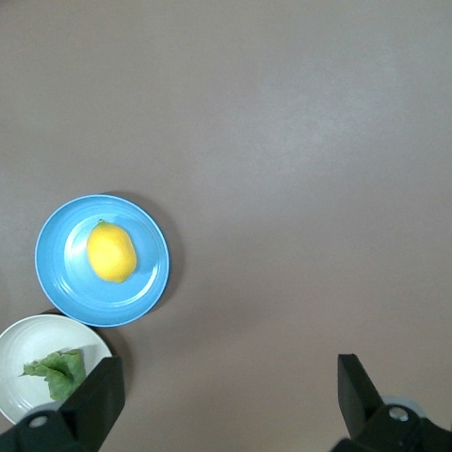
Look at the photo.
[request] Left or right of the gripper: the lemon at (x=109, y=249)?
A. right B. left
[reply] B
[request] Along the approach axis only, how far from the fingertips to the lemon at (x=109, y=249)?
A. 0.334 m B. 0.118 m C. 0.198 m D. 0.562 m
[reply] A
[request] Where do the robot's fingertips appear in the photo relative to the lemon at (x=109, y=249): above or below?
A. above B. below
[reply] B
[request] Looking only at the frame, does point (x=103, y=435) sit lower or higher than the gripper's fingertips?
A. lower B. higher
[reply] A
